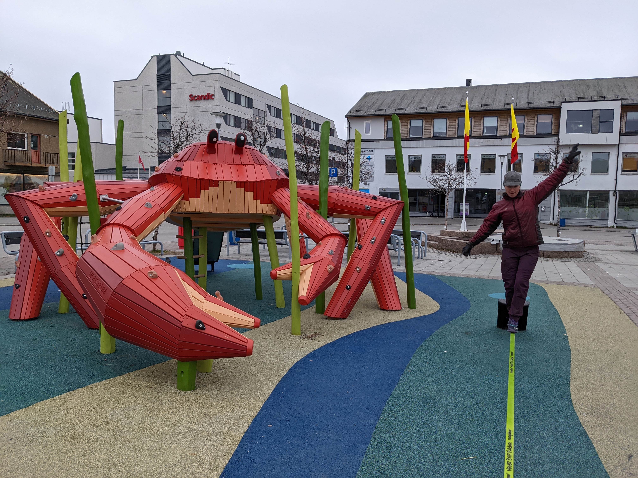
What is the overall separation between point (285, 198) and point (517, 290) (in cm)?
273

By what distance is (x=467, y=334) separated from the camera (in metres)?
5.16

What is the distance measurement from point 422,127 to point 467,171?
4791 mm

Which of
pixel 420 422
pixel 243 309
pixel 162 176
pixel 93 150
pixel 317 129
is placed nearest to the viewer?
pixel 420 422

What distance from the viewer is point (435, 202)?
38.3 m

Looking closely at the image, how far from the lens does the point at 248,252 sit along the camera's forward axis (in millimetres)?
13555

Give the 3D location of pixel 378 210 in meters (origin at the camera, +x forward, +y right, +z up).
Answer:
(5.71, 0.73, 0.35)

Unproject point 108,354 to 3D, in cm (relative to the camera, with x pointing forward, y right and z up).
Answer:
(424, -193, -106)

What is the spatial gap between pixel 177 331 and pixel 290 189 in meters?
2.07

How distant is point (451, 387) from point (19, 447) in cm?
288

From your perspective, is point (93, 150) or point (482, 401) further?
point (93, 150)

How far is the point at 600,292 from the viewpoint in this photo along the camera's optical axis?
791cm

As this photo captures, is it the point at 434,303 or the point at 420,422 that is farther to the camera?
the point at 434,303

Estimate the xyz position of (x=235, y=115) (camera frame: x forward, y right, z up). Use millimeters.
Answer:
(42469, -7630, 11261)

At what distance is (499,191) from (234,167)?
31.2 meters

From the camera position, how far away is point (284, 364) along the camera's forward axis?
4.09 m

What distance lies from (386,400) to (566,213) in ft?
113

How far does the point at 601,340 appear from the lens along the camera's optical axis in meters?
5.00

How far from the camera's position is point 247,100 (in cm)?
4425

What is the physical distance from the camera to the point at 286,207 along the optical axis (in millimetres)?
5145

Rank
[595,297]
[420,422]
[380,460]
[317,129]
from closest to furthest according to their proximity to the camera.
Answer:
[380,460]
[420,422]
[595,297]
[317,129]

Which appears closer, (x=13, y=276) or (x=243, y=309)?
(x=243, y=309)

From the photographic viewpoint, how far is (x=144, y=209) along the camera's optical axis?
167 inches
